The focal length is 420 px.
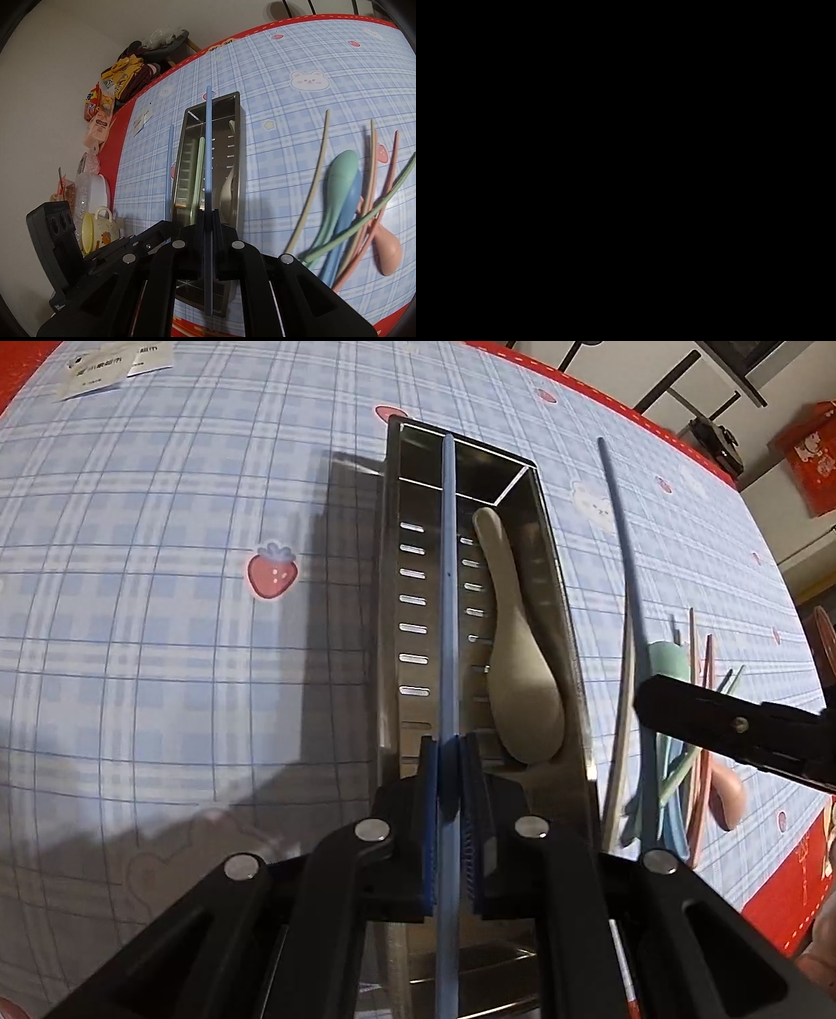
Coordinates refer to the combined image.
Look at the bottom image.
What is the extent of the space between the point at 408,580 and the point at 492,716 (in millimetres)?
82

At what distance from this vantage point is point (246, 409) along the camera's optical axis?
20.7cm

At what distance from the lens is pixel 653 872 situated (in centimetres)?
6.1

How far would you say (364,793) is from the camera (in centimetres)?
16.9

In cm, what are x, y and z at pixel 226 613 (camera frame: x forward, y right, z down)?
(17.0, -8.6, -2.8)

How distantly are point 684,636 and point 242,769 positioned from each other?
342 millimetres

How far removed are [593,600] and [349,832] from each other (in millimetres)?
245

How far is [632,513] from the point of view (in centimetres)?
33.5

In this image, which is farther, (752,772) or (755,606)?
(755,606)

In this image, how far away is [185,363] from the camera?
0.200 metres

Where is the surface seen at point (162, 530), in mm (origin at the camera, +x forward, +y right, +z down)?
(167, -128, -70)

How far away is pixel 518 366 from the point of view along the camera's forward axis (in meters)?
0.368

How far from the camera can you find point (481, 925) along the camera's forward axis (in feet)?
0.540

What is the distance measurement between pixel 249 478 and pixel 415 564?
10.5cm

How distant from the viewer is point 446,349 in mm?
322

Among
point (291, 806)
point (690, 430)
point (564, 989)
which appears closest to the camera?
point (564, 989)

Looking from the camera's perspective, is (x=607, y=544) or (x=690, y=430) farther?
(x=690, y=430)
